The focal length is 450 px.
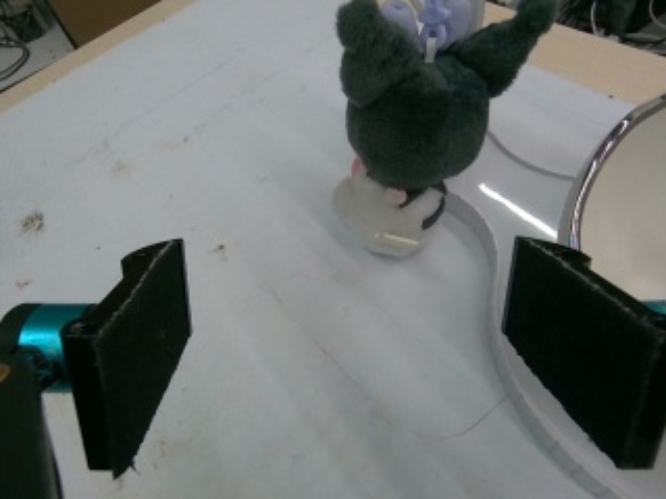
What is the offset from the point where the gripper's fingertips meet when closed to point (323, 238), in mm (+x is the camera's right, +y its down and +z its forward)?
(-6, -13, 151)

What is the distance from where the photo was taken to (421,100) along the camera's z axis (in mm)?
178

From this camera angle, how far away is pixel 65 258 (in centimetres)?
28.6

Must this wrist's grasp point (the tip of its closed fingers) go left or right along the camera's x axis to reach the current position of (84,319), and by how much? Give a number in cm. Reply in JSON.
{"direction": "left", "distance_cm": 4.1}

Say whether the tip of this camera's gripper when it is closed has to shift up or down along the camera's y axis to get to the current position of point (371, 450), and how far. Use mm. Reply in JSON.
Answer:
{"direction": "down", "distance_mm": 80}

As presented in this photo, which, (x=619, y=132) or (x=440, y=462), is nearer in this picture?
(x=619, y=132)

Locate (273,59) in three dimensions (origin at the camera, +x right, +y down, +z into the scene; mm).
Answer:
(-51, -162, 381)

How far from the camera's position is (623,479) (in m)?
0.17

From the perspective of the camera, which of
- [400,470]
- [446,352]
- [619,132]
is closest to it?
[619,132]

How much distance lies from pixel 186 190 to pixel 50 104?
0.21 meters

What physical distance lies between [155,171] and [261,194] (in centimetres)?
9.1

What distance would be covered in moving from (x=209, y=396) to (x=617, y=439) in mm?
182

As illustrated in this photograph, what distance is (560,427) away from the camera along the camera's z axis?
0.594ft

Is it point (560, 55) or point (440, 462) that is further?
point (560, 55)

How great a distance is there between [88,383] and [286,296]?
179 millimetres

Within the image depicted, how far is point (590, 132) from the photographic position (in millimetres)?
282

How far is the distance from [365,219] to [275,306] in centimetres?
6.7

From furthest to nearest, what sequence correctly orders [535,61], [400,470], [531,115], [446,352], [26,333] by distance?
[535,61], [531,115], [446,352], [400,470], [26,333]

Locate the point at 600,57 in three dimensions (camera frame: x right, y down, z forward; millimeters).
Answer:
(195, -141, 345)

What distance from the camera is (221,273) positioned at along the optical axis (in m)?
0.26

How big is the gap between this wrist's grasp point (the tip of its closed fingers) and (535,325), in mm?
46

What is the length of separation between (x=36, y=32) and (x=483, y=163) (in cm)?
211.3

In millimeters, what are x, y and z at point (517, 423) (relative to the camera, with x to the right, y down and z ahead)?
(77, 73, 195)

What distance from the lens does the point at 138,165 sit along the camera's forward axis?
329 millimetres

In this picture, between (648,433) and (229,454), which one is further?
(229,454)

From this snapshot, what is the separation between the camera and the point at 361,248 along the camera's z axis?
0.840 ft

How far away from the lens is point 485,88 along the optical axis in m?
0.19
